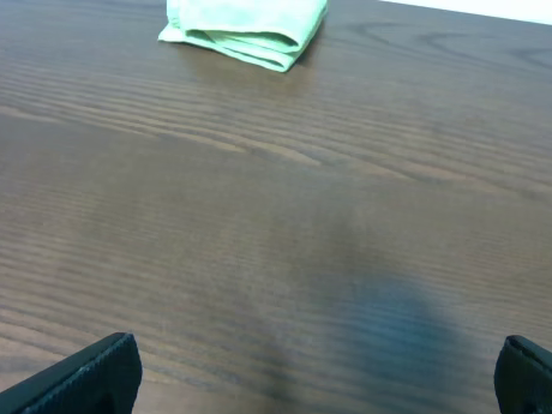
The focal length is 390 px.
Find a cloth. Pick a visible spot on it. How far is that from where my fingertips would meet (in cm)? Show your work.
Where the fingertips would meet: pixel (311, 354), depth ≈ 9.5 cm
Cloth: pixel (257, 30), depth ≈ 38.2 cm
Forward = object depth − fingertip depth = 38.2 − 9.5 = 28.7 cm
Right of the fingertips ≈ -5.6 cm
Down from the fingertips ≈ -21.7 cm
Straight-line distance = √(forward² + right² + down²) = √(28.7² + (-5.6)² + (-21.7)²) = 36.4 cm
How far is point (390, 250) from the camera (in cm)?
26.4
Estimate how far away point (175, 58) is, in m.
0.402
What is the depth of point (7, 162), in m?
0.292
